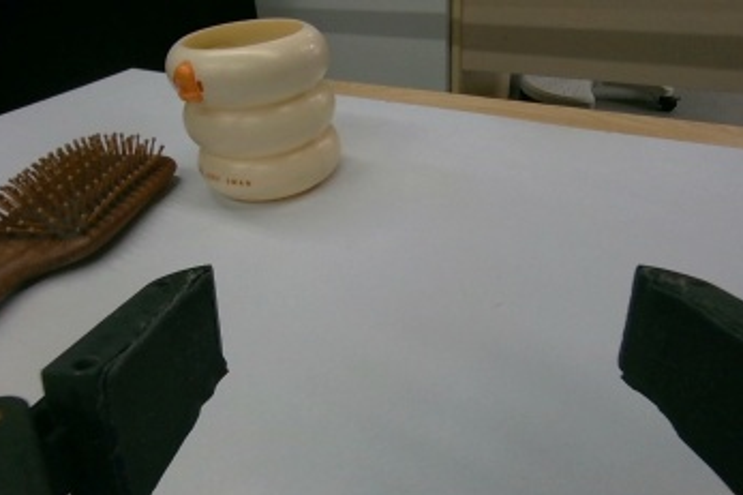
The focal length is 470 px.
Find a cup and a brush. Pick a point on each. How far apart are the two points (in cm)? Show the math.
Cup: pixel (245, 67), depth ≈ 26.0 cm
Brush: pixel (65, 206), depth ≈ 28.1 cm
Offset in the image plane ≈ 13.8 cm
Depth offset = 28.1 - 26.0 = 2.1 cm
Distance = sqrt(offset in the image plane^2 + depth offset^2) = sqrt(13.8^2 + 2.1^2) = 14.0 cm
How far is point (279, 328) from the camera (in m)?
0.22
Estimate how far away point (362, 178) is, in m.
0.34
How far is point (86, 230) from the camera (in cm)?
27.7
